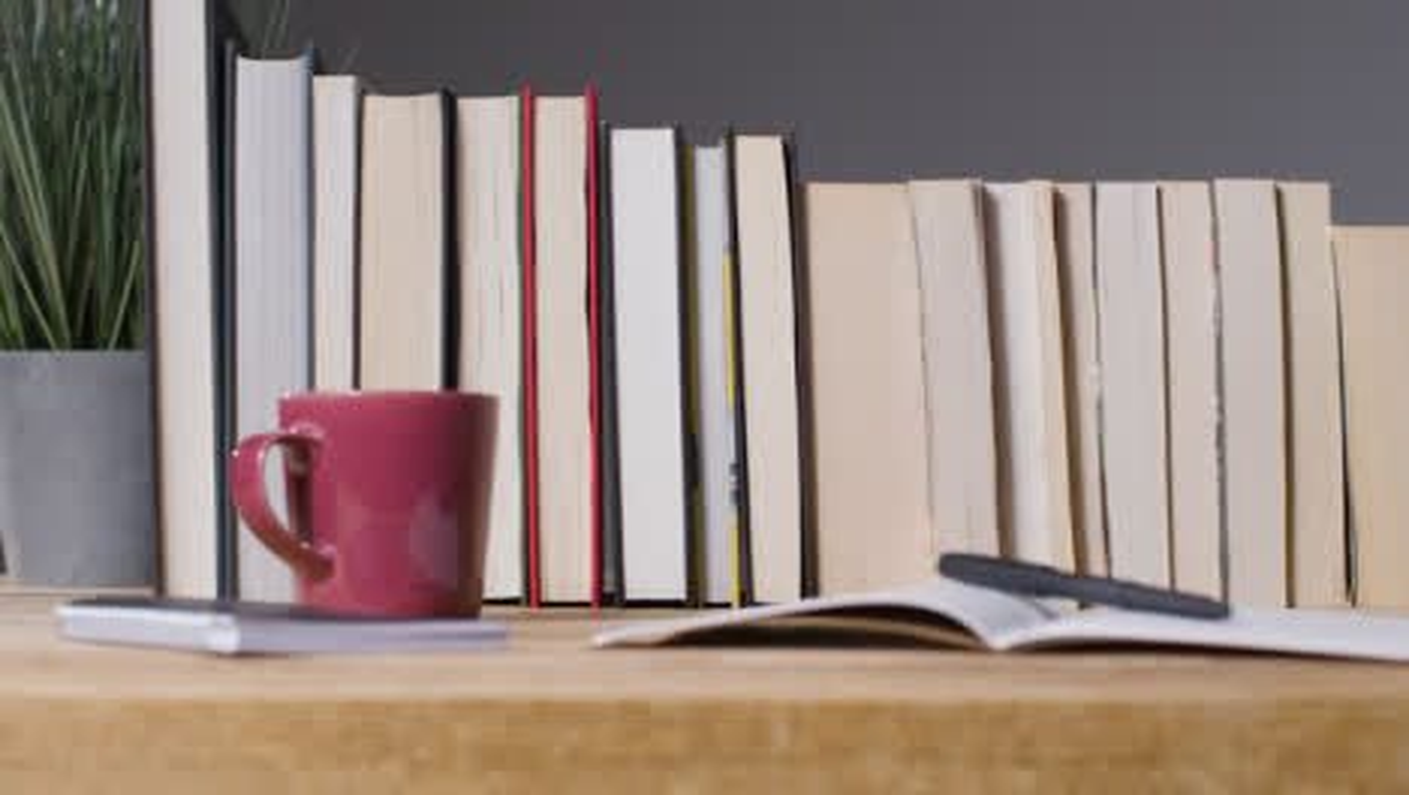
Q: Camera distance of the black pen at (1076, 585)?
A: about 33.5 inches
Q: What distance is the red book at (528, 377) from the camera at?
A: about 39.9 inches
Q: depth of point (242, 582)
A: about 39.1 inches
